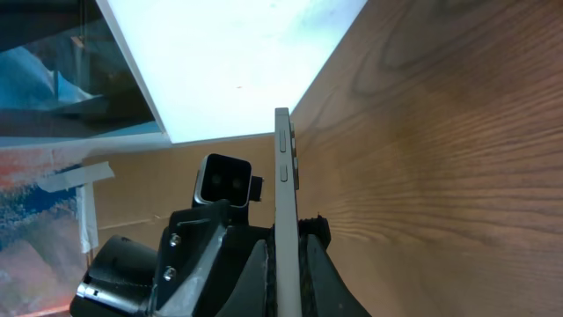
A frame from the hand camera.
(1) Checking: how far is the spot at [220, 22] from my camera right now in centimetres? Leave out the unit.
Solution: 41.8
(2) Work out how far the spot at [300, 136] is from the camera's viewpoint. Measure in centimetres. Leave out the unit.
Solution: 75.9
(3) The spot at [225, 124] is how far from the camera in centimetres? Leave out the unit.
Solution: 83.3
